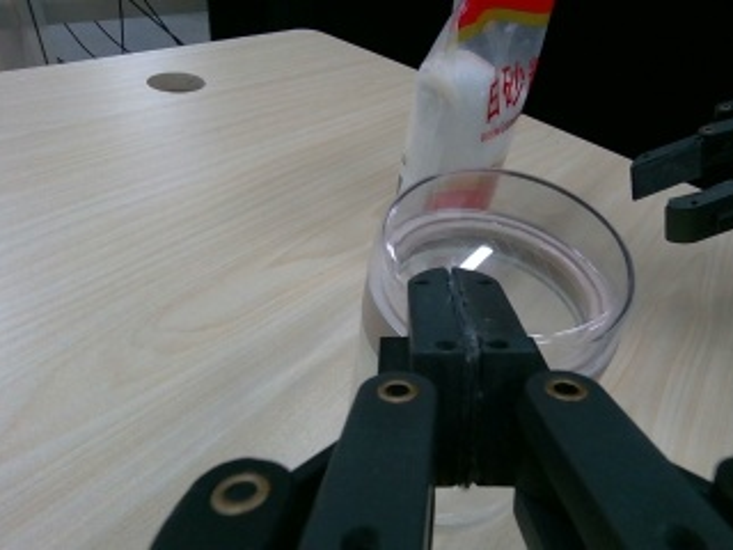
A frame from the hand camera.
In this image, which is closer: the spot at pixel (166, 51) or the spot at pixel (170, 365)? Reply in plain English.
Depth-wise, of the spot at pixel (166, 51) and the spot at pixel (170, 365), the nearer is the spot at pixel (170, 365).
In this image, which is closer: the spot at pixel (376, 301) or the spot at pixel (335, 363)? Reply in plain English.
Depth-wise, of the spot at pixel (376, 301) and the spot at pixel (335, 363), the nearer is the spot at pixel (376, 301).
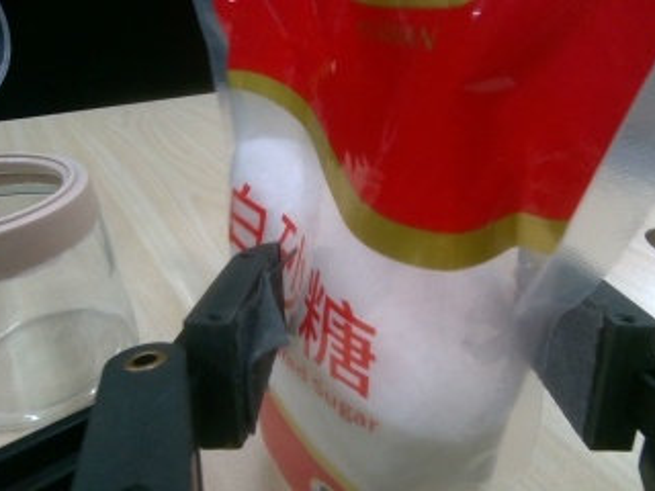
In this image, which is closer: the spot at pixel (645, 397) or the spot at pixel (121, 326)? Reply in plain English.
Depth-wise, of the spot at pixel (645, 397) and the spot at pixel (121, 326), the nearer is the spot at pixel (645, 397).
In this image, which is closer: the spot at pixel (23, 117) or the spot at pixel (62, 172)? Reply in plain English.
Depth-wise, of the spot at pixel (23, 117) and the spot at pixel (62, 172), the nearer is the spot at pixel (62, 172).
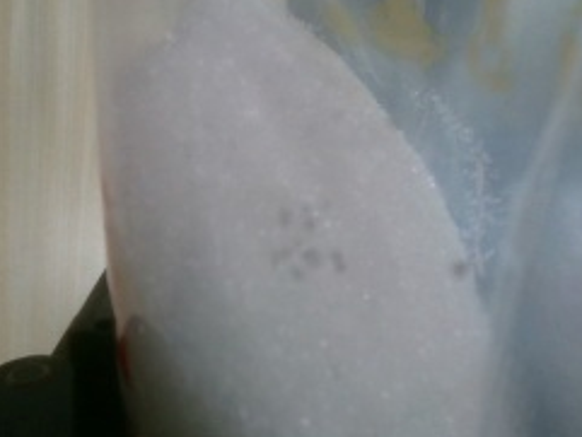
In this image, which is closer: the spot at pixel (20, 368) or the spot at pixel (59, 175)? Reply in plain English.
Depth-wise, of the spot at pixel (20, 368) and the spot at pixel (59, 175), the nearer is the spot at pixel (20, 368).
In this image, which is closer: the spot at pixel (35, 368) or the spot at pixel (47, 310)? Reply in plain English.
Depth-wise, of the spot at pixel (35, 368) and the spot at pixel (47, 310), the nearer is the spot at pixel (35, 368).
